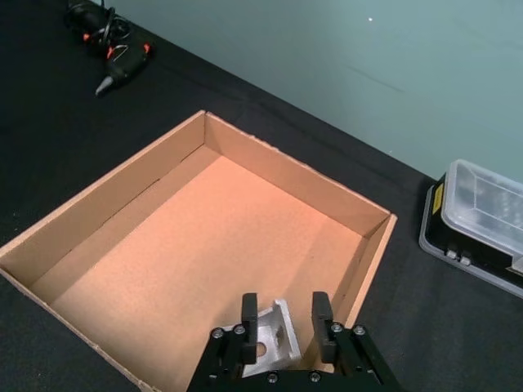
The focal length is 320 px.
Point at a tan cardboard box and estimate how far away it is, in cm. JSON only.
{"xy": [209, 218], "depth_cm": 27.6}
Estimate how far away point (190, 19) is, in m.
0.758
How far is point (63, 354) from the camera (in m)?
0.195
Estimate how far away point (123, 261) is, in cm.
23.7
